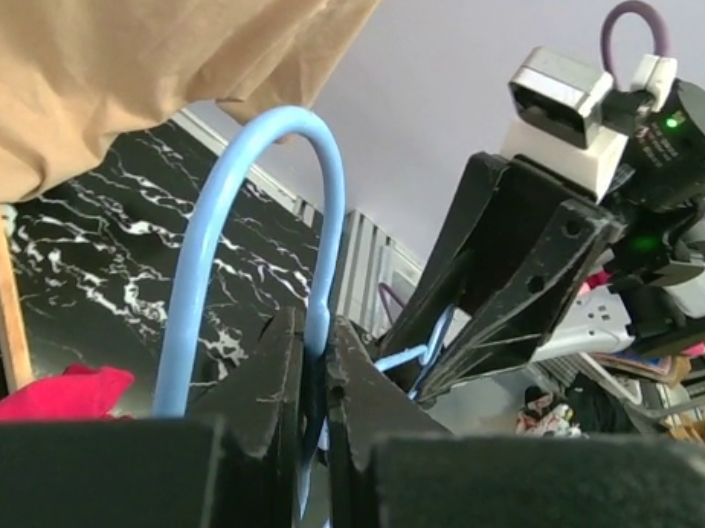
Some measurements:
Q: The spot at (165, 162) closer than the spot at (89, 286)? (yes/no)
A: no
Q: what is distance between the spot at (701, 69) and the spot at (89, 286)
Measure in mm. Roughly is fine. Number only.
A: 724
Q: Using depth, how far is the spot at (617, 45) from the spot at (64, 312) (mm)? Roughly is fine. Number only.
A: 669
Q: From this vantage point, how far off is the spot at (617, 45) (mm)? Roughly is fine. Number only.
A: 701
